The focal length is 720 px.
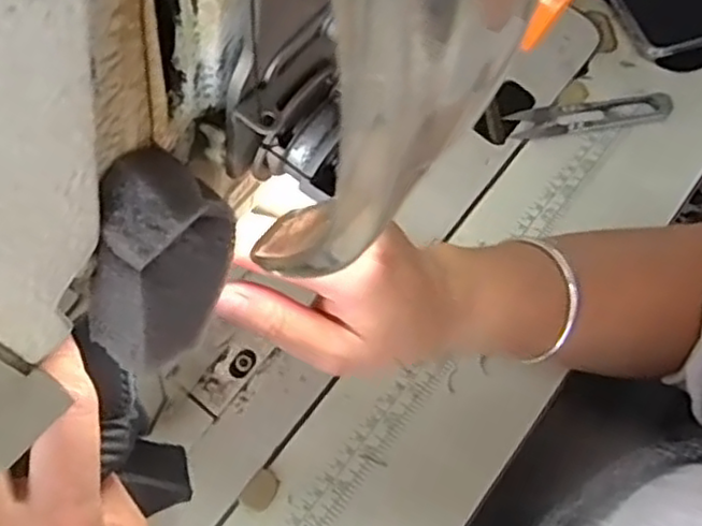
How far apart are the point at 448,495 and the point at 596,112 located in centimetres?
28.7

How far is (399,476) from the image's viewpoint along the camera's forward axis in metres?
0.428

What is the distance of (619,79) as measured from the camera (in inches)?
21.29

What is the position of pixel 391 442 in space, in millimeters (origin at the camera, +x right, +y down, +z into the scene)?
(24, 107, 435)

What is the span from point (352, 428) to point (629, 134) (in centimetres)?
28.6

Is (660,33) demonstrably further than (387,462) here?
Yes

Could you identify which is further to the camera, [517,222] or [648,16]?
[648,16]

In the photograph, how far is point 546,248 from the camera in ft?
1.241

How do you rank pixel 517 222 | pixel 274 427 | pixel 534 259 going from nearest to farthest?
pixel 534 259, pixel 274 427, pixel 517 222

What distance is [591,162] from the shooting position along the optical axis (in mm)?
515

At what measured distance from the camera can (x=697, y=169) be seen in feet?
1.690

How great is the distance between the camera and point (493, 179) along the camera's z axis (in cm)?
50.6

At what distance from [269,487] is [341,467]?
44mm

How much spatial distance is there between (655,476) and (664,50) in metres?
0.351

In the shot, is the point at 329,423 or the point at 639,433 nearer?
the point at 329,423

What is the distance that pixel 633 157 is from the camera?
0.515 meters

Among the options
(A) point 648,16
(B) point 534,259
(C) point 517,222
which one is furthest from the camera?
(A) point 648,16

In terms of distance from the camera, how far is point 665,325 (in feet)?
1.284

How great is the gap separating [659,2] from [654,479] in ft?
1.260

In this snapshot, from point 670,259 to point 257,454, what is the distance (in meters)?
0.252

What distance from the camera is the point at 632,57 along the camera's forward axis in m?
0.549

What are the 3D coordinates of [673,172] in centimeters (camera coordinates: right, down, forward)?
(22.0, -6.2, 51.3)

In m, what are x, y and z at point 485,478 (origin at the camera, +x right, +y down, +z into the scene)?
(0.078, 0.126, 0.432)
